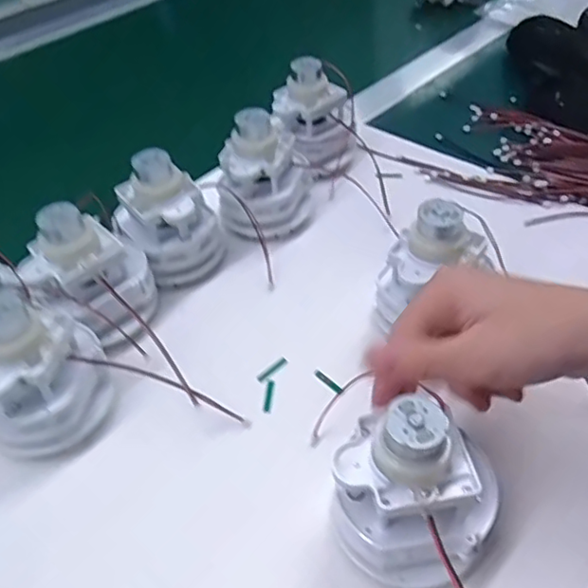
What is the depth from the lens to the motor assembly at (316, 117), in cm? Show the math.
Edges: (290, 64), (350, 166)
Physical span across the view ≈ 9.3 cm
Span in pixels = sqrt((350 - 290)^2 + (166 - 64)^2) = 118 px
Focal length ≈ 600 px
Distance from the camera = focal length * physical span / span in pixels = 600 * 9.3 / 118 = 47.3 cm
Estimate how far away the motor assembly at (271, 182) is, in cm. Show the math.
Edges: (265, 110), (265, 238)
Physical span across the view ≈ 9.1 cm
Span in pixels = 238 - 110 = 128 px
Distance from the camera = focal length * physical span / span in pixels = 600 * 9.1 / 128 = 42.7 cm
